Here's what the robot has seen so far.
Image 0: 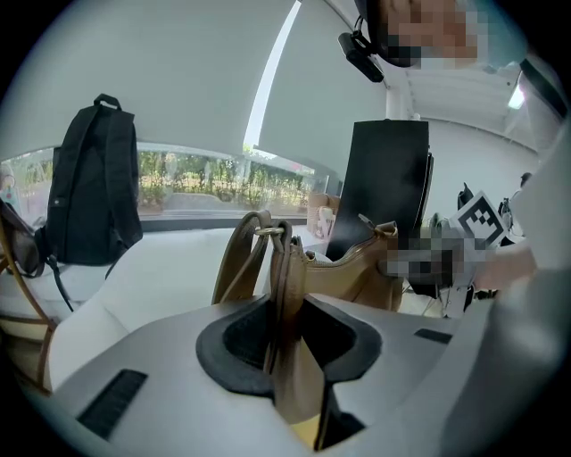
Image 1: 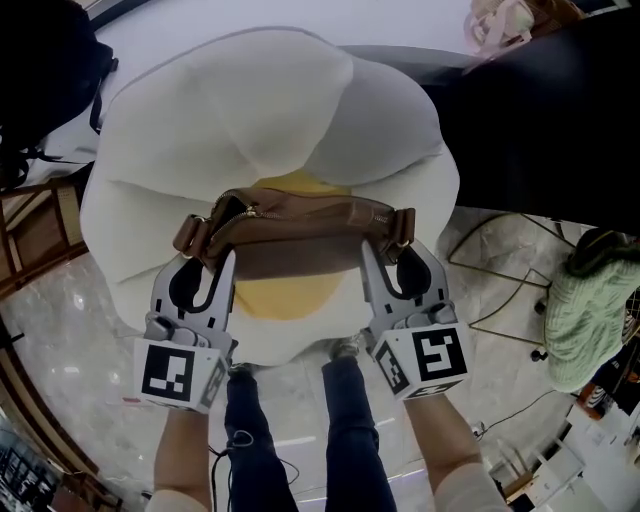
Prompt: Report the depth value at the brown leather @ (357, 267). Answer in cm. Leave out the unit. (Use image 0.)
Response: 17.3

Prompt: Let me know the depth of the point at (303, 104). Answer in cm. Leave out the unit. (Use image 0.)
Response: 58.9

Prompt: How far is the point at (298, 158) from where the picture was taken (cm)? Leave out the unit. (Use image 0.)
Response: 69.6

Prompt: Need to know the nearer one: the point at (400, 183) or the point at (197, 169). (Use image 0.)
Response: point at (400, 183)

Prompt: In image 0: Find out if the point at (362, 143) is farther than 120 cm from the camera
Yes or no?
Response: no

